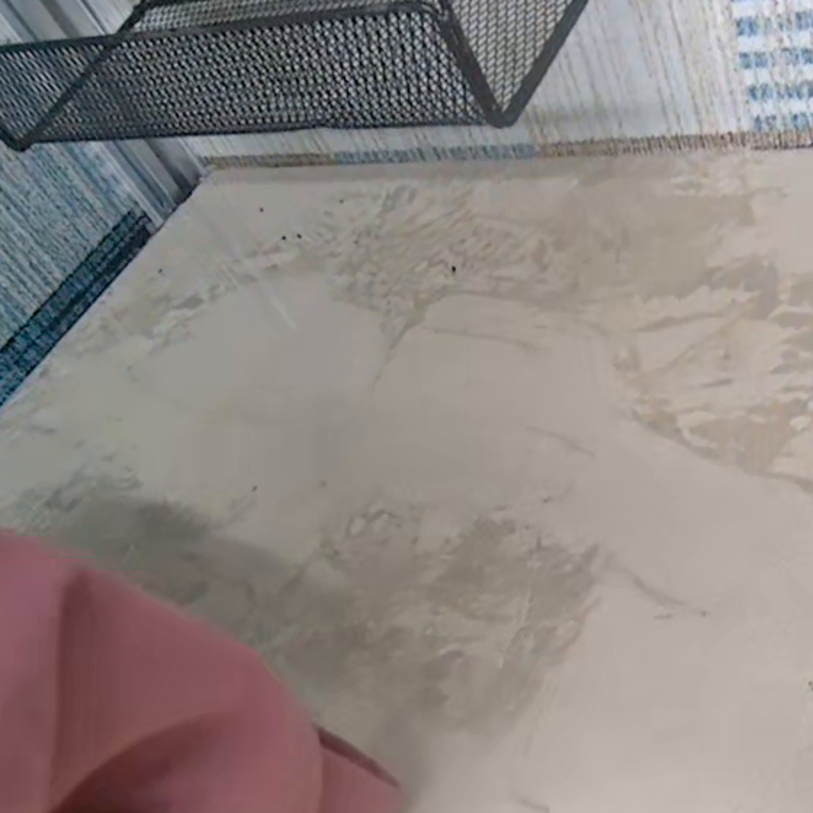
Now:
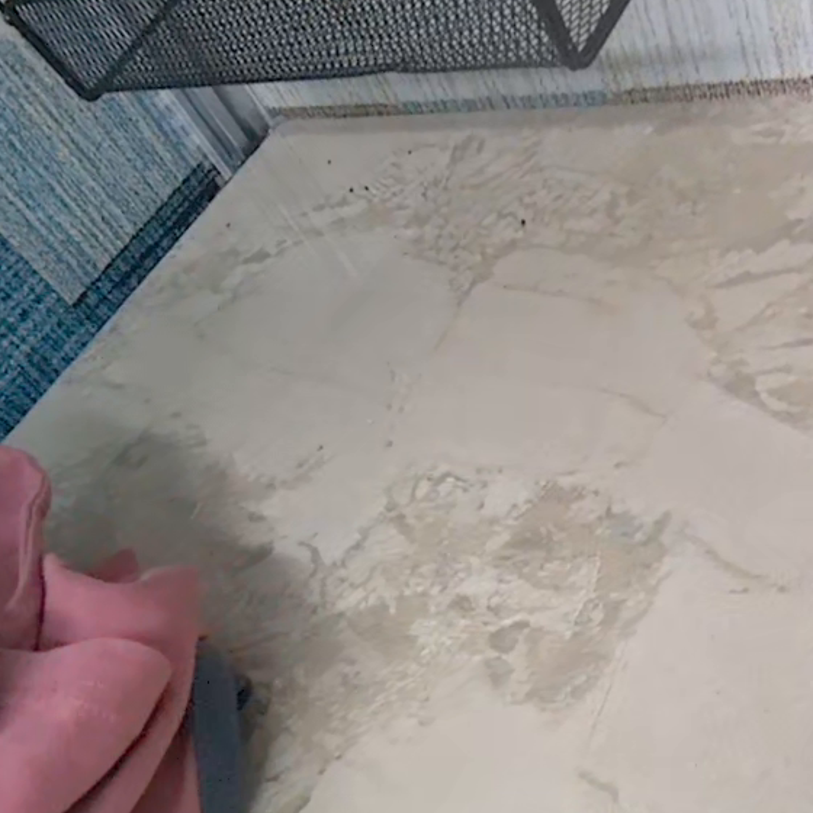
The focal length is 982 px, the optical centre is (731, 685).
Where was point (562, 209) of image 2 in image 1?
[491, 257]
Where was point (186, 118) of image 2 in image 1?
[116, 167]
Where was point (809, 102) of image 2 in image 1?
[726, 157]
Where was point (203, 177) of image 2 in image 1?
[134, 224]
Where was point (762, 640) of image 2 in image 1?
[686, 663]
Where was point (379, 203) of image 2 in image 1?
[312, 251]
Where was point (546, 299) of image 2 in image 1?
[477, 343]
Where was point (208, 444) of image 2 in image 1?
[141, 486]
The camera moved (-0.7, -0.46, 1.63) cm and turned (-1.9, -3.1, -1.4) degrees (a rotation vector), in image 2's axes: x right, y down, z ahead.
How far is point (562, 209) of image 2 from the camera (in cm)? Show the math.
Match in image 1: (491, 257)
Lens distortion: small, but non-square pixels can throw off triangulation
Depth by eye ≈ 46.0 cm
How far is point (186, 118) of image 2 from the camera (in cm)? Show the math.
Match in image 1: (116, 167)
Lens distortion: small, but non-square pixels can throw off triangulation
Depth by eye ≈ 65.3 cm
